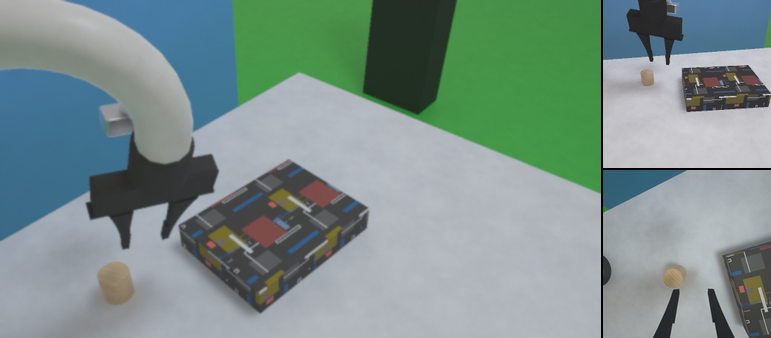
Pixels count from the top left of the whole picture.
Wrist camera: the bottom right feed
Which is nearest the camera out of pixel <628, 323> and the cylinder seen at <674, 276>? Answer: The cylinder seen at <674, 276>
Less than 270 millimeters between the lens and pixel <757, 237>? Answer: Yes
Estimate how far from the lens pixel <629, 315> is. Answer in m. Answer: 0.246 meters
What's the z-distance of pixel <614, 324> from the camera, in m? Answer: 0.256 meters
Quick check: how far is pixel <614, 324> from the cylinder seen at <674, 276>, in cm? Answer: 22.8 centimeters
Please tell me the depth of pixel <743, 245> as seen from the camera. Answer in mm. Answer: 185 millimeters
